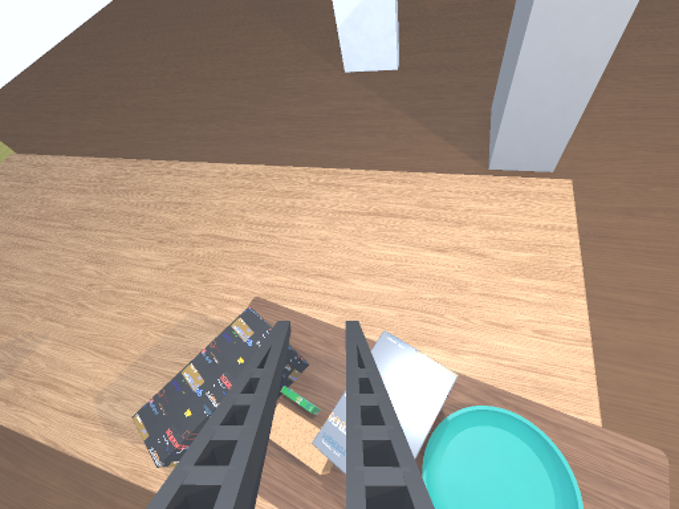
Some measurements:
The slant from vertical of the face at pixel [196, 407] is 90°.
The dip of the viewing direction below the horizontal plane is 56°.
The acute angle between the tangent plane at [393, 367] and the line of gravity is 90°.
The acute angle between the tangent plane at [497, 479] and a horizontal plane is 0°.
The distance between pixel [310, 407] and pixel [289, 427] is 3.9 cm.
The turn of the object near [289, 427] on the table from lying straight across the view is 29°.
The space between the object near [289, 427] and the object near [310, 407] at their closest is 1.0 cm.
